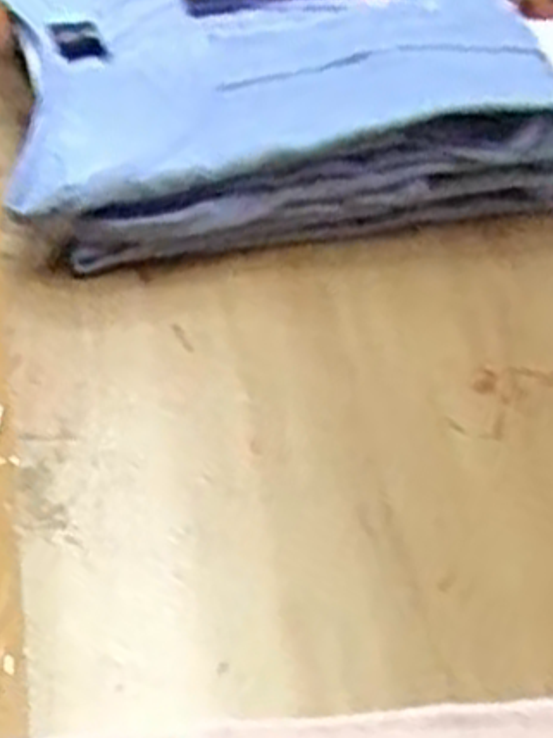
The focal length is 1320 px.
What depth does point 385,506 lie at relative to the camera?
56.1cm

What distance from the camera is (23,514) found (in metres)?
0.526

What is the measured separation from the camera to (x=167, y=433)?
57.2 centimetres

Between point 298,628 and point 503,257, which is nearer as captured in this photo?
point 298,628

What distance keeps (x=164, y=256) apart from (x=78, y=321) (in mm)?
62

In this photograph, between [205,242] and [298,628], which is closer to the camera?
[298,628]

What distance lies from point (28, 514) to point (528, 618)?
20.2 cm

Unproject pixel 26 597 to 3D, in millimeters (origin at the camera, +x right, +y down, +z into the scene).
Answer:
(-94, 86, 490)

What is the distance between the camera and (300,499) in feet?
1.822

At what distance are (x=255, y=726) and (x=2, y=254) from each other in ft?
0.957

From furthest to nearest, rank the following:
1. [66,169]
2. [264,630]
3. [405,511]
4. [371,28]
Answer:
[371,28] > [66,169] > [405,511] > [264,630]

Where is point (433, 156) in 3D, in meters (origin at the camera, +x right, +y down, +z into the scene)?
(0.076, -0.103, 0.664)

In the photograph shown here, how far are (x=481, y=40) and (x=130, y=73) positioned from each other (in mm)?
175

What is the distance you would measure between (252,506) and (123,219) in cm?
15.2

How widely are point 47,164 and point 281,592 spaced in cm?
23.7

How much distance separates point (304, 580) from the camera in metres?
0.521

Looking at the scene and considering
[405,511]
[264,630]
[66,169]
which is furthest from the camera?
[66,169]

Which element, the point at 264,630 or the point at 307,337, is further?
the point at 307,337

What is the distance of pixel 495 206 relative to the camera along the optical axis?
699 mm

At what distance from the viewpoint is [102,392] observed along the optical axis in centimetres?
58.1

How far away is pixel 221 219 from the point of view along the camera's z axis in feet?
2.096

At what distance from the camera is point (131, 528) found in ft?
1.730

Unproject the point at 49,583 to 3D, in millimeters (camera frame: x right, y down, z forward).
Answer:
(-87, 82, 498)
